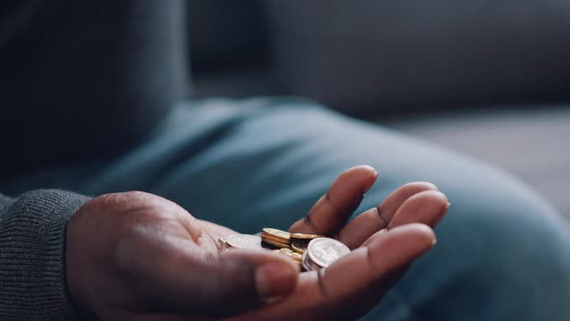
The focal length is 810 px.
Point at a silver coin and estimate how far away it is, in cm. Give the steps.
Position in the image: (326, 250)
Opposite edges: (307, 251), (350, 249)
Size in pixels = √((350 - 307)² + (251 - 249)²) = 43 px
True size ≈ 2.3 cm
Depth = focal length × true size / size in pixels = 810 × 2.3 / 43 = 43.3 cm
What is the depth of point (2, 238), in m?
0.450
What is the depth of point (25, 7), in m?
0.596
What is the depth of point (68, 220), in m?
0.441
